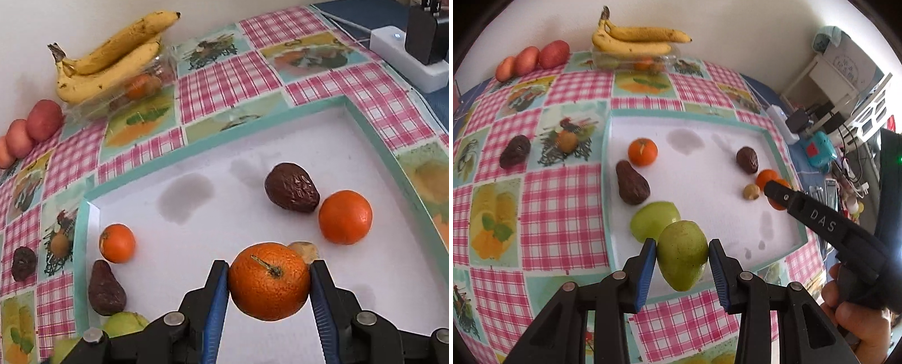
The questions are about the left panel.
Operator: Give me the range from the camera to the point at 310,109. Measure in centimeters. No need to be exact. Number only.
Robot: 24
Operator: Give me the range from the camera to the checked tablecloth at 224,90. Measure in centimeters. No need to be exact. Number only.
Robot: 32
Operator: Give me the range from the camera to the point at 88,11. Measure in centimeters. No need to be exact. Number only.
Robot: 37
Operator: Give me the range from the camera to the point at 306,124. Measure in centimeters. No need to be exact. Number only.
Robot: 25
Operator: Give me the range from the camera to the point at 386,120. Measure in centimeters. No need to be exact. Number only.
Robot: 23
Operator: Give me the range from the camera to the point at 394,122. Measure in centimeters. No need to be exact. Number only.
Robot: 23
